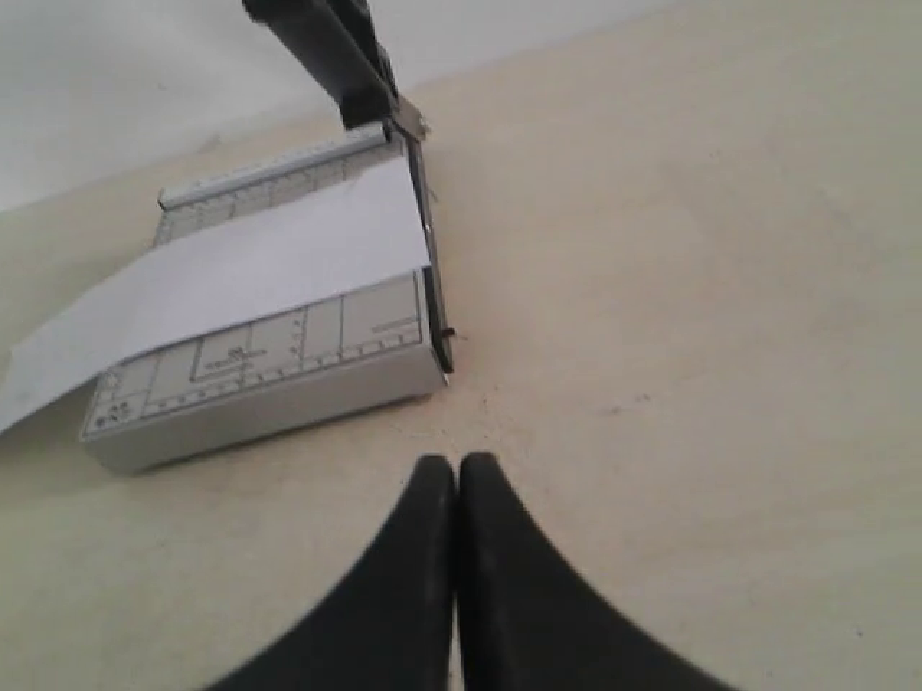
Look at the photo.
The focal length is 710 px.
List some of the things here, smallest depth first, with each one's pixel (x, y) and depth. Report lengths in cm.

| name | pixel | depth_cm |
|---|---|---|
| paper cutter | [339, 356] | 33.8 |
| white paper sheet | [365, 231] | 40.8 |

